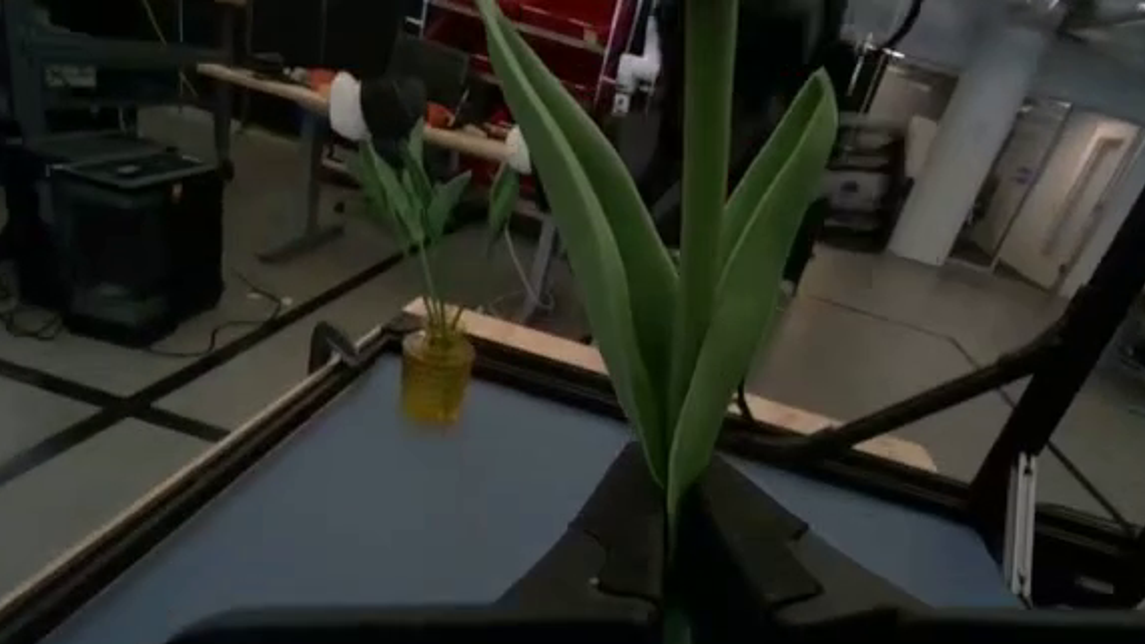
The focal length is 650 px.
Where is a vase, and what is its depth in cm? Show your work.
Location: (440, 354)
Endpoints: (432, 424), (440, 332)
Span in pixels = √((440 - 432)² + (424 - 332)²) = 92 px
Physical span ≈ 9.5 cm
Distance from the camera = focal length × physical span / span in pixels = 650 × 9.5 / 92 = 67.1 cm
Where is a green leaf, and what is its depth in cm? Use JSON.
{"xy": [448, 193], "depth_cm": 53.2}
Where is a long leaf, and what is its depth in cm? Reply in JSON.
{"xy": [750, 273], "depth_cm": 9.9}
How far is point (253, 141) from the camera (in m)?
4.53
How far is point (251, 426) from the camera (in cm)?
55.8
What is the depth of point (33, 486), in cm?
151.7
